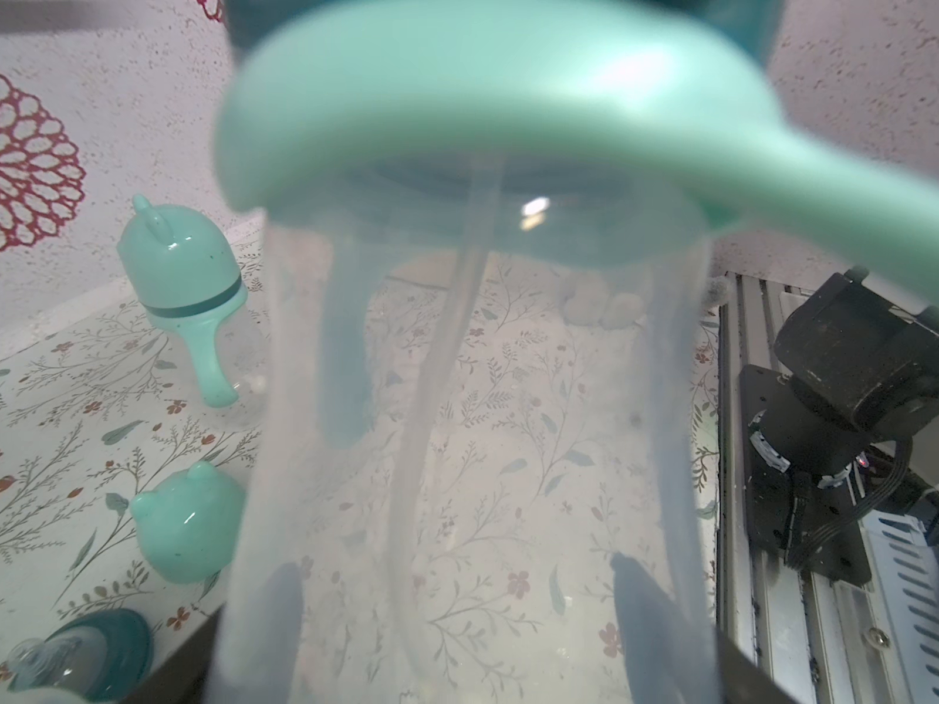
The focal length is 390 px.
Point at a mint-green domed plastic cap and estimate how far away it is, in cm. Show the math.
Position in the image: (174, 250)
Opposite edges: (126, 274), (219, 228)
Apparent span = sqrt((219 - 126)^2 + (274 - 228)^2) = 104 px
True span: about 6.8 cm
Depth = focal length * true span / apparent span = 390 * 6.8 / 104 = 25.5 cm
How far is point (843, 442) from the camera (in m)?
0.29
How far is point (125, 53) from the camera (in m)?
0.47
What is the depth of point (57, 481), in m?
0.32
